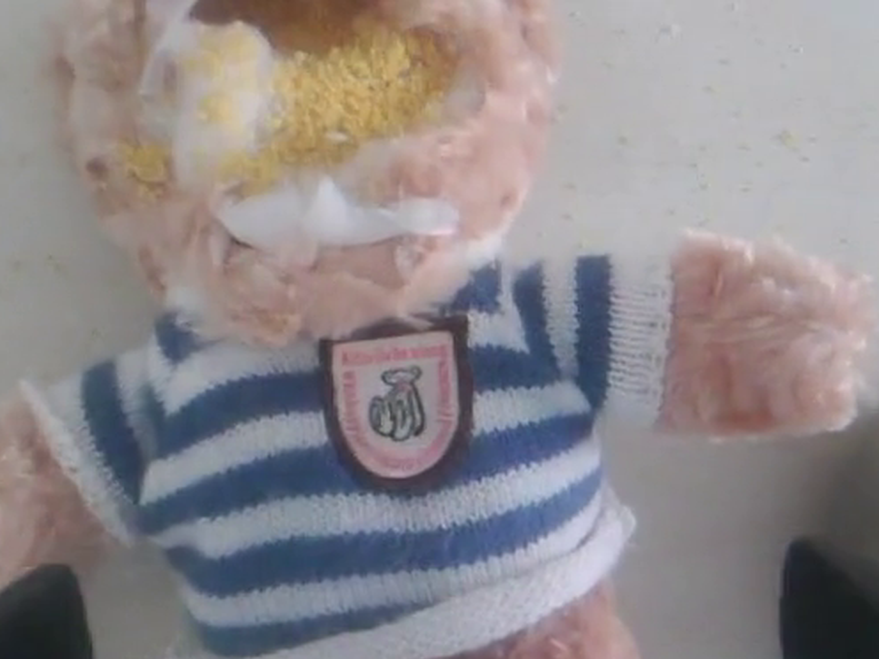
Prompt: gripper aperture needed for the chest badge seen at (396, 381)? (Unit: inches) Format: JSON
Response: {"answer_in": 1.3}

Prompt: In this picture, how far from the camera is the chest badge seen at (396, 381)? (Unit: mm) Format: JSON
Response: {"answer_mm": 191}

